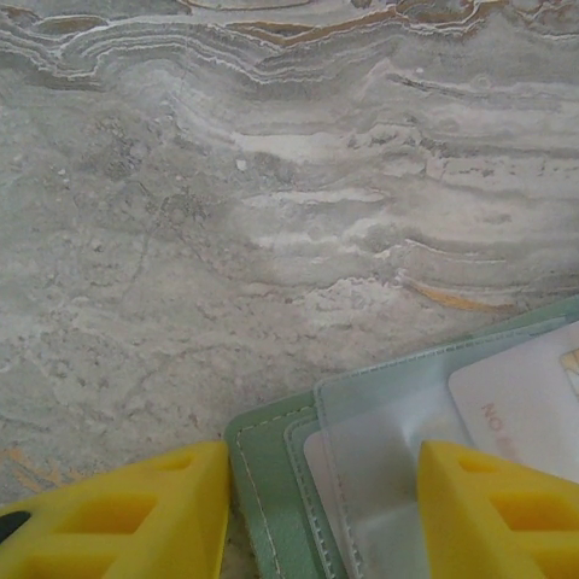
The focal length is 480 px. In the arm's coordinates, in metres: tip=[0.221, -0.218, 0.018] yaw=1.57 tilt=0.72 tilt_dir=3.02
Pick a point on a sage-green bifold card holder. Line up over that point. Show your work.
Sage-green bifold card holder: at (272, 440)
Going straight down, the gripper lands at: (323, 468)
Gap right in the image ≈ -0.010 m
Gap up in the image ≈ 0.005 m
Image right, in the arm's axes = (cos(yaw), sin(yaw)) = (cos(1.57), sin(1.57)) = (0.001, 1.000)
Image up, in the arm's axes = (-sin(yaw), cos(yaw)) = (-1.000, 0.001)
Move = gap right × image right + gap up × image up = -0.010 × (0.001, 1.000) + 0.005 × (-1.000, 0.001) = (-0.005, -0.010) m
Goal = tip + move = (0.221, -0.218) + (-0.005, -0.010) = (0.216, -0.228) m
Length of the move = √((-0.005)² + (-0.010)²) = 0.011 m
Already lined up (within 0.02 m)? 0.011 < 0.02, so yes
